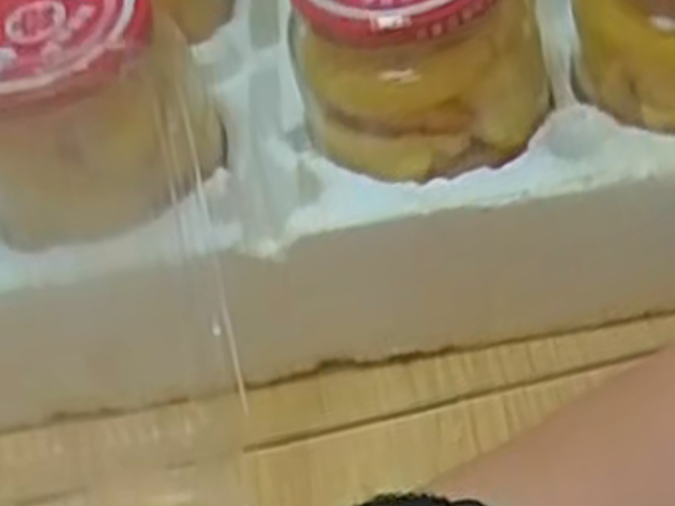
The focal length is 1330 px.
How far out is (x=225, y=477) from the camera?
46.0cm

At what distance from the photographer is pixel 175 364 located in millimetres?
473

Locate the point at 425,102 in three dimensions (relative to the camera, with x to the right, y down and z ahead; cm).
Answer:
(2.8, -4.8, 42.0)

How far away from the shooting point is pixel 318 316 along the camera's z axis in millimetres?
459

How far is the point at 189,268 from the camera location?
432mm

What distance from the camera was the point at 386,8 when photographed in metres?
0.397

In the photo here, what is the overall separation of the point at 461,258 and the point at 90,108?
5.06 inches

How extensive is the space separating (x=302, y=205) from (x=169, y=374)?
86 mm

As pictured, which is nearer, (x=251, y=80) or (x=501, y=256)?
(x=501, y=256)

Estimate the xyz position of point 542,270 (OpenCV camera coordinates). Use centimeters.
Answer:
(7.0, 0.6, 44.7)

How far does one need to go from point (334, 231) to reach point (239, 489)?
100mm

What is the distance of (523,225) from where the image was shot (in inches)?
16.85

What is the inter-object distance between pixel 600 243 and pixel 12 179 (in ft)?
0.639

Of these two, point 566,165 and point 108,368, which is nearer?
point 566,165

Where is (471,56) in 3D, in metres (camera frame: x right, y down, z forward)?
(0.042, -0.062, 0.416)

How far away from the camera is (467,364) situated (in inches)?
18.74

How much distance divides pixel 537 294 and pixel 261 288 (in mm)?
95

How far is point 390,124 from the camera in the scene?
430 mm

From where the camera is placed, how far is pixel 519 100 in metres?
0.432

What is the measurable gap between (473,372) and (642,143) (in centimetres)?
10.7

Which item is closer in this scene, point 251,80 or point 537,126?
point 537,126
